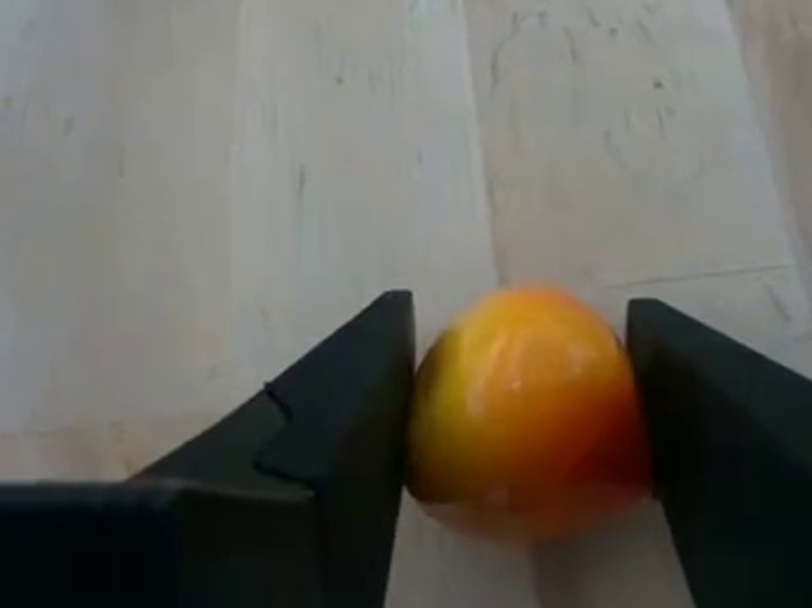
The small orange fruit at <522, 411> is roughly 1.0 inches across.
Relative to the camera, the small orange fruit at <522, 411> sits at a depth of 2.8 inches.
